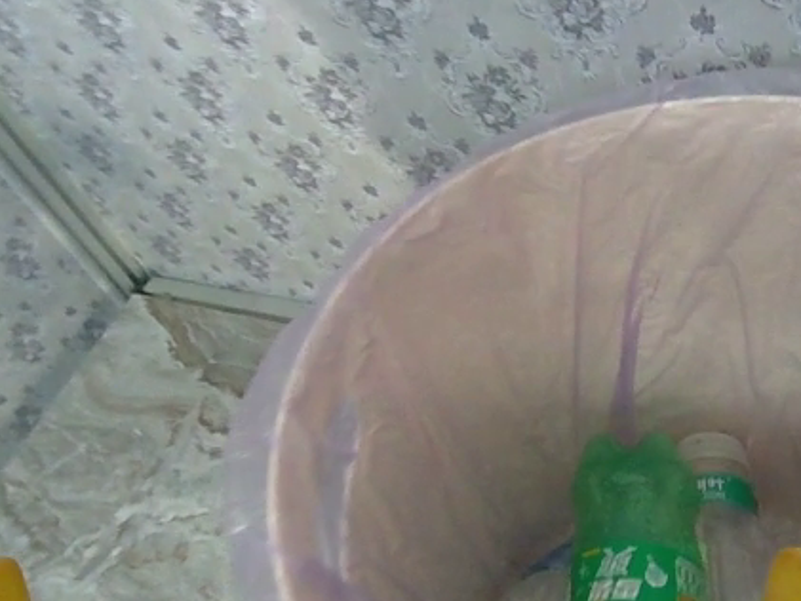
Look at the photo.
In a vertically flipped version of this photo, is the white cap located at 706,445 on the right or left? right
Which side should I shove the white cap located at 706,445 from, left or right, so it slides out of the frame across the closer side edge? left
